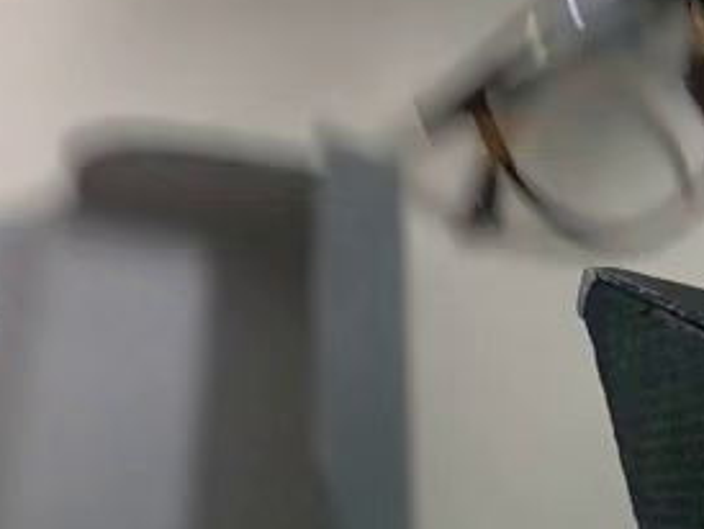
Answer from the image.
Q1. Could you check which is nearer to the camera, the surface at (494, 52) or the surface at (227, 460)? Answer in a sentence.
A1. Of the surface at (494, 52) and the surface at (227, 460), nearest the camera position is the surface at (227, 460).

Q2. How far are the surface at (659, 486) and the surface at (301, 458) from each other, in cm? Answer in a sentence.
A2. A string stretched from the surface at (659, 486) to the surface at (301, 458) would measure 7.2 centimeters.

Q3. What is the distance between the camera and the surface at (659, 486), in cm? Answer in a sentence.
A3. The picture puts the surface at (659, 486) at a depth of 9.4 centimeters.

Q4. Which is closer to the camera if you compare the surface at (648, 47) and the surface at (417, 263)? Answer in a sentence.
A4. Out of the surface at (648, 47) and the surface at (417, 263), closest to the camera is the surface at (417, 263).

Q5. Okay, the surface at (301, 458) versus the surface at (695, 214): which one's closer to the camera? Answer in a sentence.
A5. Of the surface at (301, 458) and the surface at (695, 214), the shallower in depth is the surface at (301, 458).

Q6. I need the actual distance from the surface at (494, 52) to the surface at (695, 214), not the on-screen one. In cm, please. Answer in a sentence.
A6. The segment joining the surface at (494, 52) and the surface at (695, 214) has a length of 4.8 centimeters.

